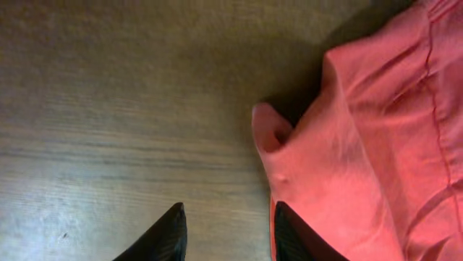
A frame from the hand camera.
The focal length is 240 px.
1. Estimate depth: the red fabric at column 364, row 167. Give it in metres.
0.143 m
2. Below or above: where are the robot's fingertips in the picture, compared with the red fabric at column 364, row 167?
below
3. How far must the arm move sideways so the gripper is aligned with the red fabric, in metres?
right 0.082 m
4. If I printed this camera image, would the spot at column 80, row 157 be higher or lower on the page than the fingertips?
higher
